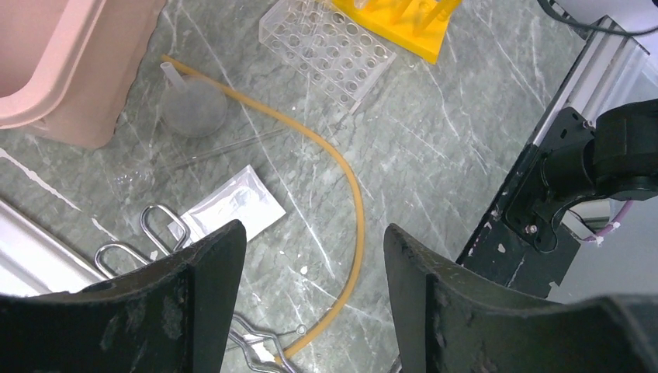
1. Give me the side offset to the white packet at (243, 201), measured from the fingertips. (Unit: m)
0.08 m to the left
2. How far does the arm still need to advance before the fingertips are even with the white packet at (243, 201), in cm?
11 cm
